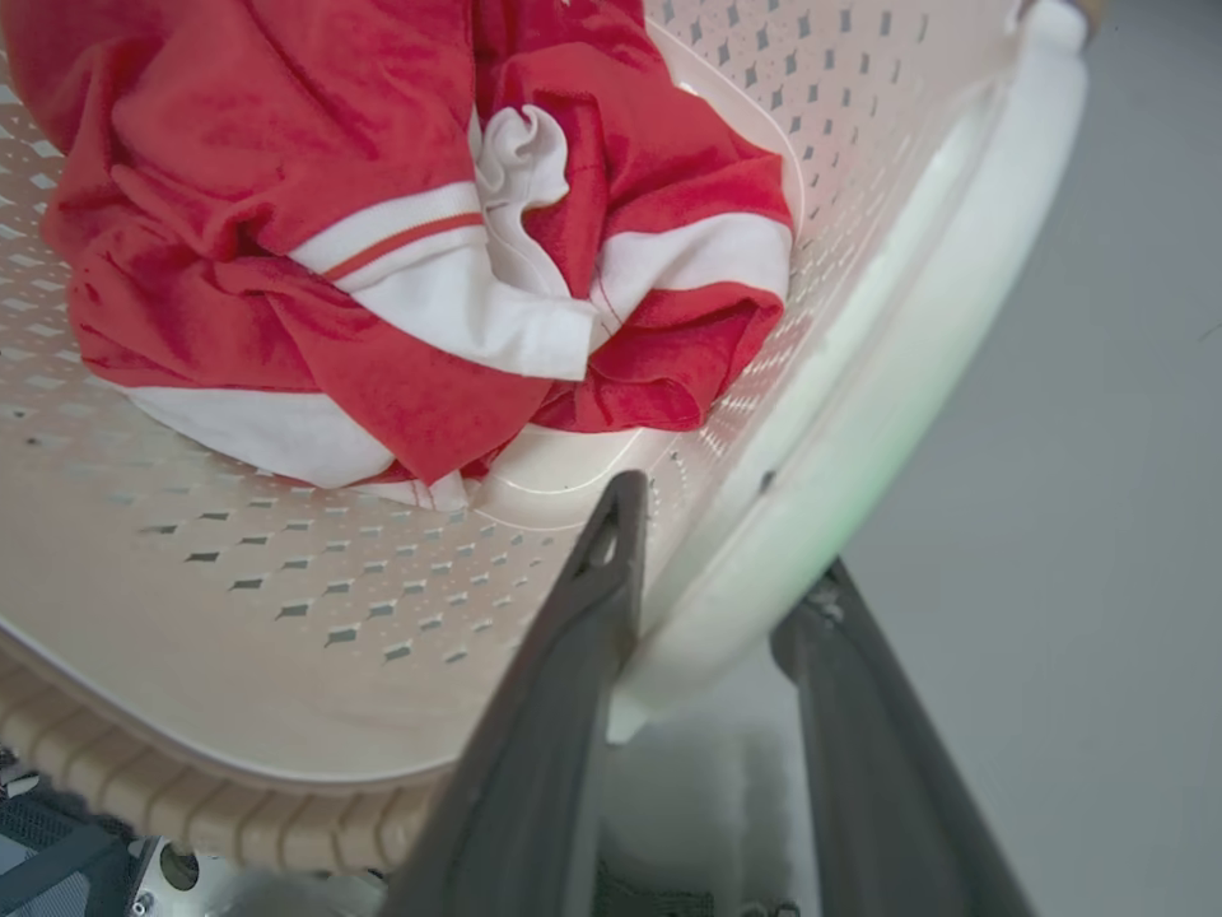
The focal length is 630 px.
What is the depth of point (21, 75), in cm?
20.4
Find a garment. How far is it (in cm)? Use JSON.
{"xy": [385, 275], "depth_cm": 18.9}
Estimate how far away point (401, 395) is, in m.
0.202
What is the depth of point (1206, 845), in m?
0.261
